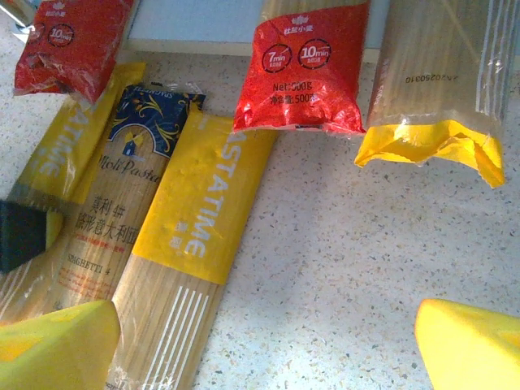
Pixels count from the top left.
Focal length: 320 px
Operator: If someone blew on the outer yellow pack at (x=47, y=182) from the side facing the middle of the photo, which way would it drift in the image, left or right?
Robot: Left.
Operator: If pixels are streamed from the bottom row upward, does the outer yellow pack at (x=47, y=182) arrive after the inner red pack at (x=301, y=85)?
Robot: No.
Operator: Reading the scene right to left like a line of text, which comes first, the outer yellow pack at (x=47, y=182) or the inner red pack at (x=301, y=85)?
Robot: The inner red pack.
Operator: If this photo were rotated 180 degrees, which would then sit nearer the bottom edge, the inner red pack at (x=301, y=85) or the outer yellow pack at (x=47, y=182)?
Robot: The inner red pack.
